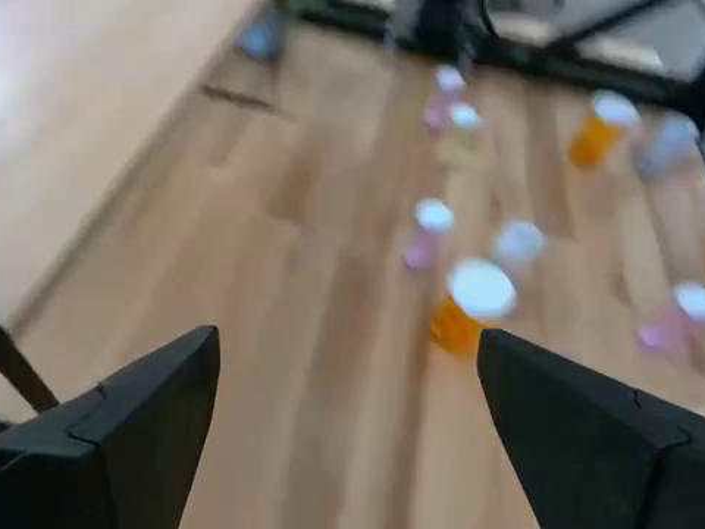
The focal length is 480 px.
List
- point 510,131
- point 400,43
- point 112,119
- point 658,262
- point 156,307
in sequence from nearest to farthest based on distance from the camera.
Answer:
point 112,119
point 156,307
point 658,262
point 510,131
point 400,43

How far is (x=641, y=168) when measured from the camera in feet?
1.908

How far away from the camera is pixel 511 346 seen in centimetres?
9.7

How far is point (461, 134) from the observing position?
0.488 m

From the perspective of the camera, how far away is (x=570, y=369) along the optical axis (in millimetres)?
87

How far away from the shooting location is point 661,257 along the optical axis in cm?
49.2

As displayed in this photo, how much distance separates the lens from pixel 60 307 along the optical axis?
334mm

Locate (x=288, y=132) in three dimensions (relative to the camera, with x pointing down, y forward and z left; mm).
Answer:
(-141, 509, 70)

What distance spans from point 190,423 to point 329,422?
253 millimetres

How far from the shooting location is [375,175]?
19.35 inches

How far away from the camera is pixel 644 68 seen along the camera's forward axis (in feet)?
2.333

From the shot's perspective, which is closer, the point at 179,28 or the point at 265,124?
the point at 179,28

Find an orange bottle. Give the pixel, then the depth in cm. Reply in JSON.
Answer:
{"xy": [473, 307], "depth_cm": 32.7}

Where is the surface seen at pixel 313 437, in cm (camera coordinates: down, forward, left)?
(11.6, 31.6, 2.7)

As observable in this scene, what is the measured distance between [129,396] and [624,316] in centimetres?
45.7

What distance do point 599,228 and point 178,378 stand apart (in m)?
0.513

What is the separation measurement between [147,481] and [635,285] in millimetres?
490

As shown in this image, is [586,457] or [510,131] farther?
[510,131]
